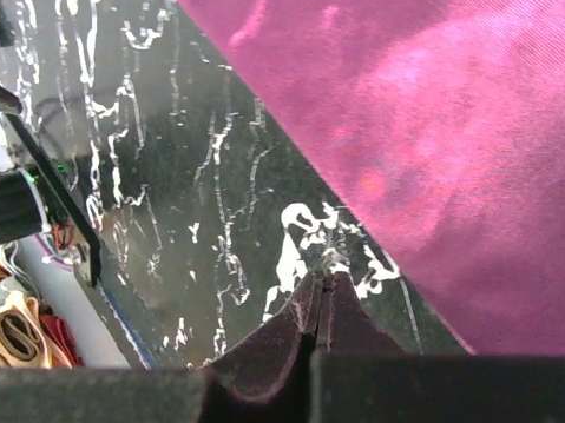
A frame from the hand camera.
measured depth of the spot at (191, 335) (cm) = 35.0
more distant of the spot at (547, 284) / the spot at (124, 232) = spot at (124, 232)
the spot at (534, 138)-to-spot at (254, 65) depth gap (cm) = 7.7
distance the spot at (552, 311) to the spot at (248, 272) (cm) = 15.7
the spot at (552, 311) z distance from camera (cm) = 12.9
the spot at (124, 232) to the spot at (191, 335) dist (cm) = 9.4
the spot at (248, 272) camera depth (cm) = 25.8
